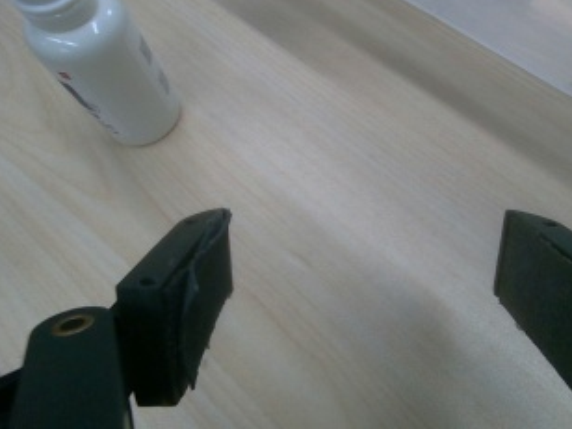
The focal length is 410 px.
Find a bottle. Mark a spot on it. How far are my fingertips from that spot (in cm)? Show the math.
Where the fingertips would meet: at (358, 229), depth: about 11.2 cm
Bottle: at (104, 62), depth: about 12.2 cm
Ahead = object depth - fingertip depth = 12.2 - 11.2 = 1.0 cm
Right of the fingertips: about -7.6 cm
Down from the fingertips: about -5.0 cm
Total distance = sqrt(ahead^2 + right^2 + down^2) = sqrt(1.0^2 + (-7.6)^2 + (-5.0)^2) = 9.2 cm
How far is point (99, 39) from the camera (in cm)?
11.7
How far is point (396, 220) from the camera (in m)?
0.146
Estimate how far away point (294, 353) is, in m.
0.131
